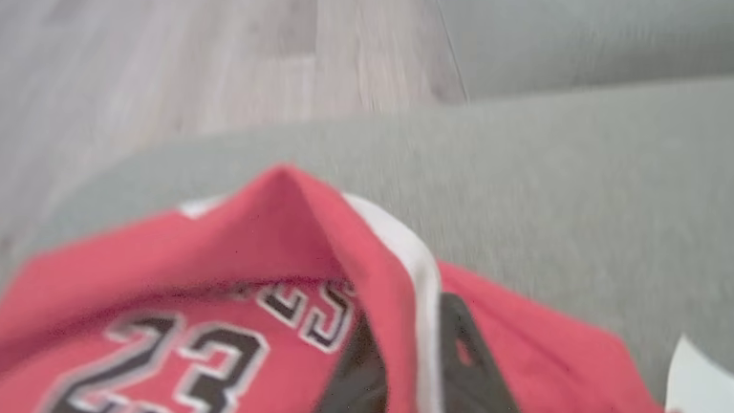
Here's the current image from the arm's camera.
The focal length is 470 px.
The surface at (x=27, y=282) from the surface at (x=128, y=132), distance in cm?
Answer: 98.1 centimeters
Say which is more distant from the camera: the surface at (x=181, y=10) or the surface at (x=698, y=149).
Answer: the surface at (x=181, y=10)
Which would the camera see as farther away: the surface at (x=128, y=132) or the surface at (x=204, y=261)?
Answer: the surface at (x=128, y=132)
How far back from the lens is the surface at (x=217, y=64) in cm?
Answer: 113.0 centimeters
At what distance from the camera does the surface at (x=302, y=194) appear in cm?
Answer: 10.4 centimeters
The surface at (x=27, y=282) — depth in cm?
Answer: 11.5 centimeters
